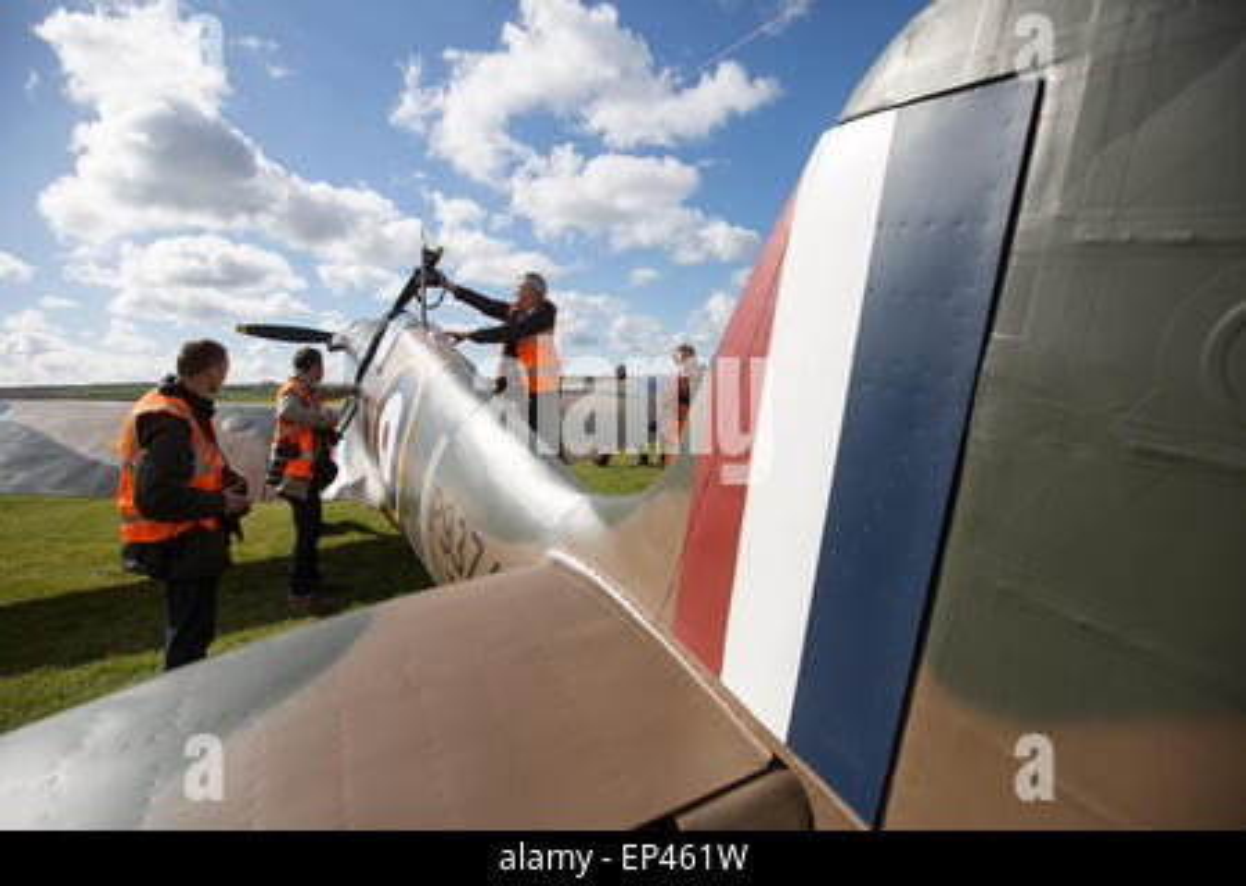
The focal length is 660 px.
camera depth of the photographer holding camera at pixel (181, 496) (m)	3.215
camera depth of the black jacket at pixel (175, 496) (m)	3.202
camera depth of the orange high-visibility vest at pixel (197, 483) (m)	3.427
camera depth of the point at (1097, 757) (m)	1.390
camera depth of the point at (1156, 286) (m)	1.352
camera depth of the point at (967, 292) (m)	1.575
